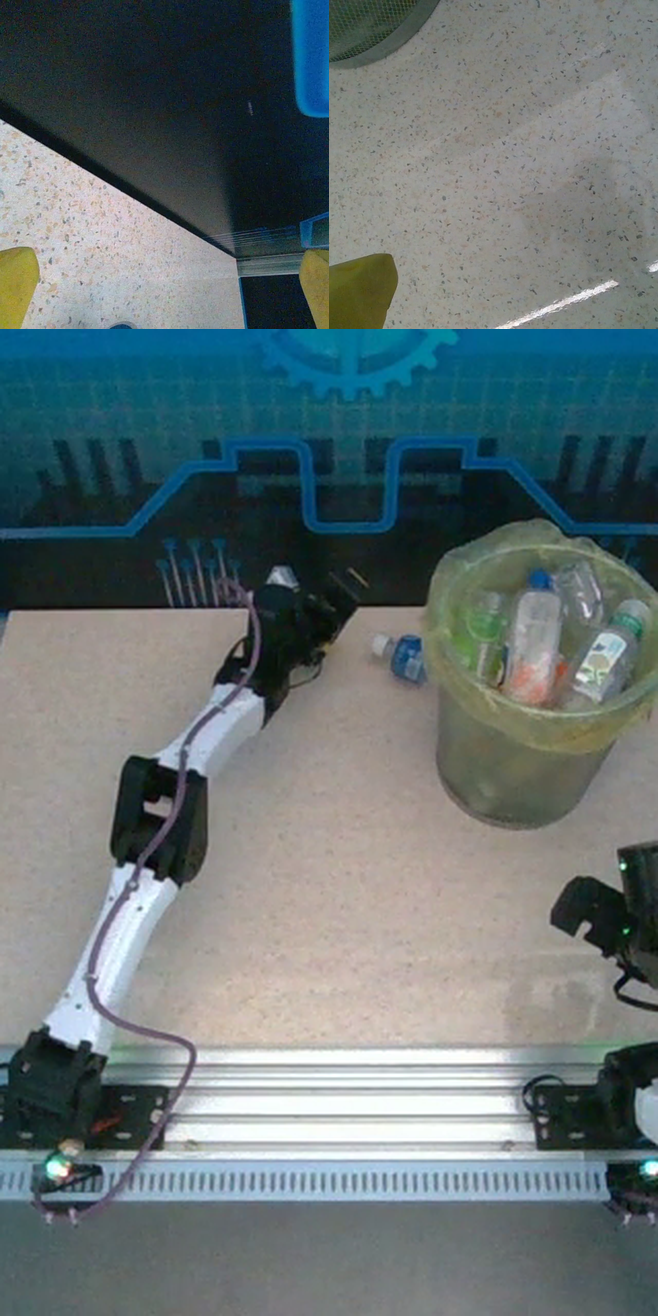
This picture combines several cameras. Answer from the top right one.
Is the gripper to the left of the bin at <358, 31> in the image? Answer yes or no.
No

What's the depth of the bin at <358, 31> in this frame? Tell me briefly.
Maybe 7.7 in.

wrist camera: gripper needs up or down to point at the bin at <358, 31>? Tell me briefly.
Nudge it up.

